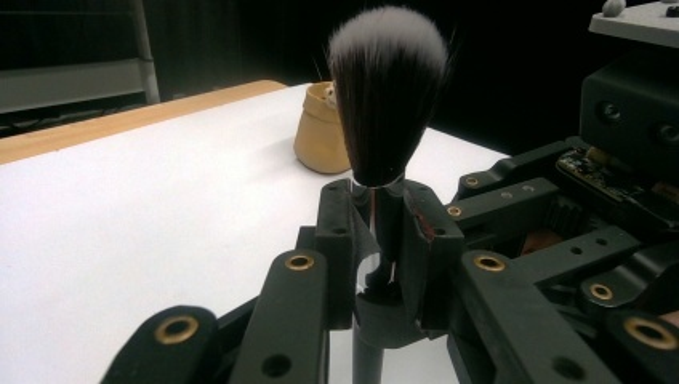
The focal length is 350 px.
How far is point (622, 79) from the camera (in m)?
0.121
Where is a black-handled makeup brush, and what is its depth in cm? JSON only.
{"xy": [388, 52], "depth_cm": 7.2}
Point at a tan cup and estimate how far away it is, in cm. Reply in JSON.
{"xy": [319, 140], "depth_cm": 35.4}
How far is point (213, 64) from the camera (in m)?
2.042
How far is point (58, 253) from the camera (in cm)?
24.4
